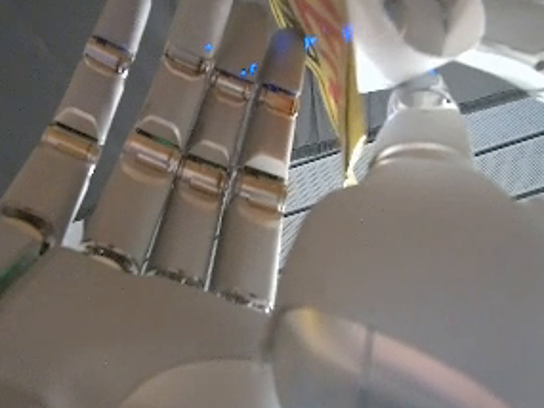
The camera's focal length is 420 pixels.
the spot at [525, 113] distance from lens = 1.557 meters
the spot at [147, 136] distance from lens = 0.108 meters
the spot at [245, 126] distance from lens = 0.117 meters
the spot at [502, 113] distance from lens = 1.549 meters
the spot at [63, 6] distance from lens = 0.522 meters
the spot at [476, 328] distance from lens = 0.056 meters
